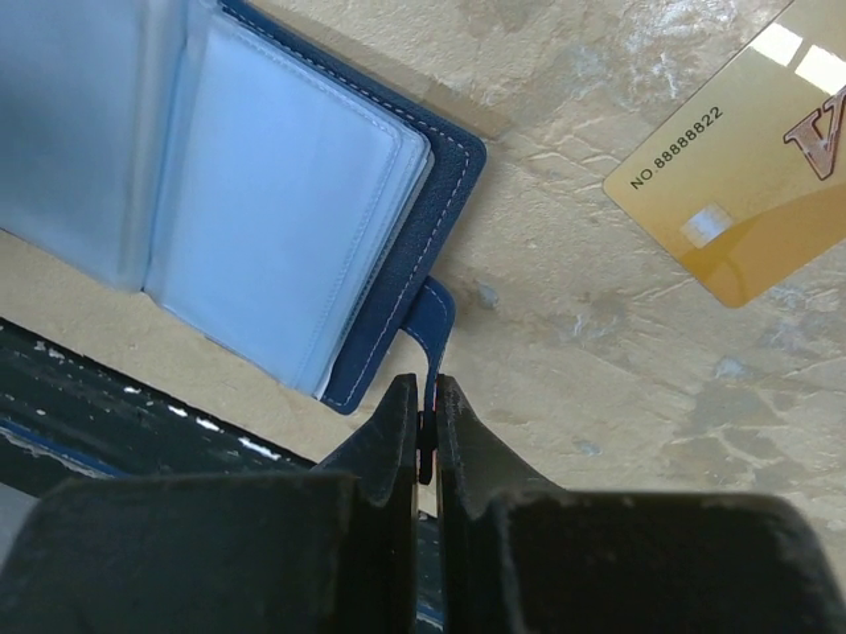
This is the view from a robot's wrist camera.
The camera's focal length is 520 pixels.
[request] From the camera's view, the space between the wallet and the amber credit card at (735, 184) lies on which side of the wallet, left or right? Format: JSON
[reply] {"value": "right"}
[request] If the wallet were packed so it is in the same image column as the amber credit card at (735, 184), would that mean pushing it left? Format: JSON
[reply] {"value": "no"}
